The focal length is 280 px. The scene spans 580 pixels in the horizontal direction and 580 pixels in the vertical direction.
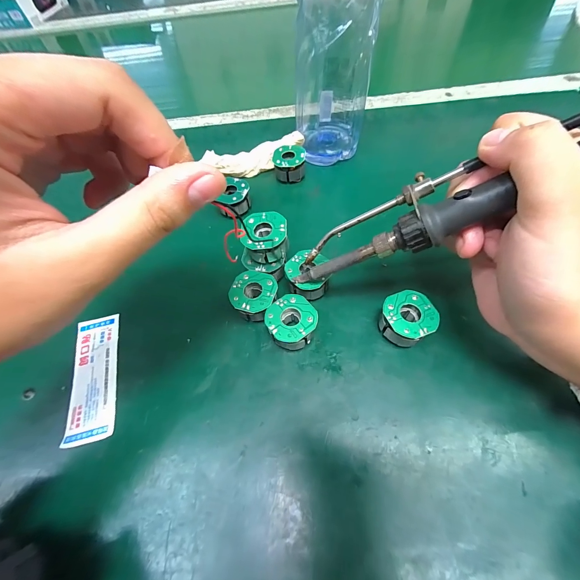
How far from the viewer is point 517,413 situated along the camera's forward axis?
0.16 m

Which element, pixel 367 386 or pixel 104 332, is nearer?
pixel 367 386

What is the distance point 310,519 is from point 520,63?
104.8 centimetres

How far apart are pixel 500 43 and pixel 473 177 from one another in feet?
2.88

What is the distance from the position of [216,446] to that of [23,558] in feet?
0.26

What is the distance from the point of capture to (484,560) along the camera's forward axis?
12.5cm

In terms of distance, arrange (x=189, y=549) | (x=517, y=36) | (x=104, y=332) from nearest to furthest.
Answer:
1. (x=189, y=549)
2. (x=104, y=332)
3. (x=517, y=36)

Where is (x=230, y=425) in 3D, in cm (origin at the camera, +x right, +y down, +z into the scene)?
(-3.4, 7.8, 16.2)

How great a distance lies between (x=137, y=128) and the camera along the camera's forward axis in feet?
0.27

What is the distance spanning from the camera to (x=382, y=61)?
78.5 cm

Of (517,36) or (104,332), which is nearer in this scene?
(104,332)

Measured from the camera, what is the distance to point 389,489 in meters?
0.14

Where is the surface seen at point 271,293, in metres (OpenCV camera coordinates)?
(-0.012, 0.002, 0.182)

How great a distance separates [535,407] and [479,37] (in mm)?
921

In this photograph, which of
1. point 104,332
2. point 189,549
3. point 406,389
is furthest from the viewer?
point 104,332

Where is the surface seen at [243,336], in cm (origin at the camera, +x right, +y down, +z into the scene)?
(-3.1, 3.2, 19.0)

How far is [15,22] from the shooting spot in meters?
0.57

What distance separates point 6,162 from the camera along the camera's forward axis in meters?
0.07

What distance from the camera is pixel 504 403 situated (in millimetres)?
161

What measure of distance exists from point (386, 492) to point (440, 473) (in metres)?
0.03

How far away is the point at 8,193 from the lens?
7.3cm

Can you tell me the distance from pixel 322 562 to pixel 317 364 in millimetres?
92

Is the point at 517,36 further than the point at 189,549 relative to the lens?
Yes
